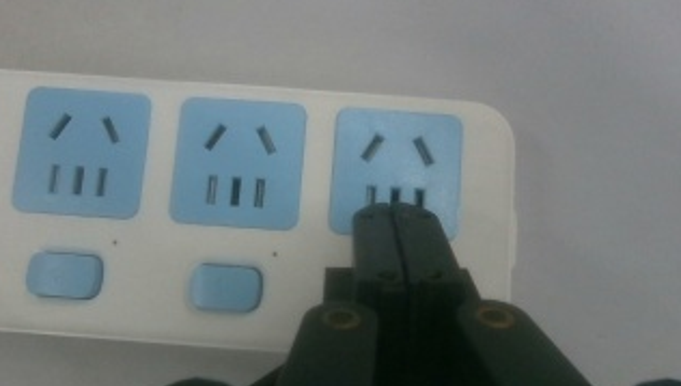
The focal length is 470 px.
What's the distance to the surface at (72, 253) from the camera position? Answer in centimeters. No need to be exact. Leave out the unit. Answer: 12
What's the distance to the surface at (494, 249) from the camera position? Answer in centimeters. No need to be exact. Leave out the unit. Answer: 12
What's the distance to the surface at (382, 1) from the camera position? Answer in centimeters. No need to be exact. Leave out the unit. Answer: 17
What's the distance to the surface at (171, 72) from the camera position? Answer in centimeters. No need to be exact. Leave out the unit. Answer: 16
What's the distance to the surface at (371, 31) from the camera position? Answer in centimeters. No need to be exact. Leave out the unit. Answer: 16
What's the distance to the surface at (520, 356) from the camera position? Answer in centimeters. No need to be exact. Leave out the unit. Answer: 6
